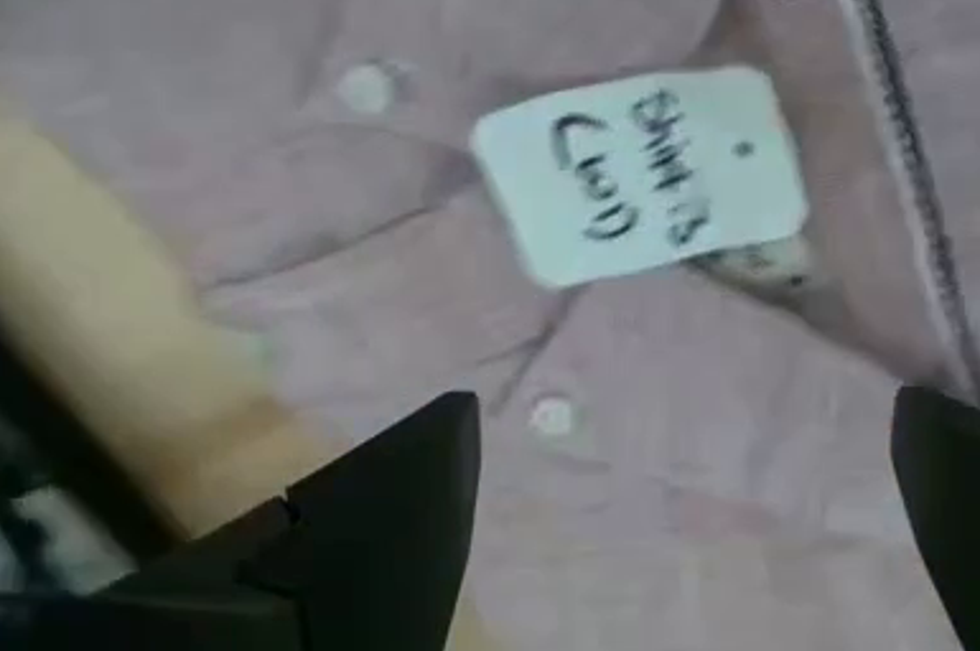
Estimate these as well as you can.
[request] From the camera's own point of view, is the white tag seen at (640,164) toward its right or left?
[reply] right
[request] A person stands in front of the camera, facing it. Which of their hands, left or right, is farther from the white tag seen at (640,164)?
[reply] right
